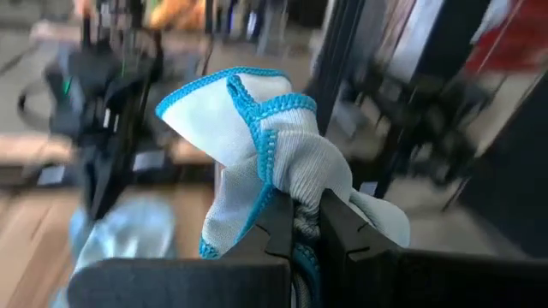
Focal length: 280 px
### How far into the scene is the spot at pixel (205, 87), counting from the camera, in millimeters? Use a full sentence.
Looking through the camera, the spot at pixel (205, 87) is about 126 mm away.

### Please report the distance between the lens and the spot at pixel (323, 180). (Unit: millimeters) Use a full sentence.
The depth of the spot at pixel (323, 180) is 99 mm.

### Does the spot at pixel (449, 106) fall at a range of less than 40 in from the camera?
Yes

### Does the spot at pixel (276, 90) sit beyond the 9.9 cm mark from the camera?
Yes

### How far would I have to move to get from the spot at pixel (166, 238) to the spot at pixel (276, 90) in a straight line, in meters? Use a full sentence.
The straight-line distance between the spot at pixel (166, 238) and the spot at pixel (276, 90) is 0.400 m.

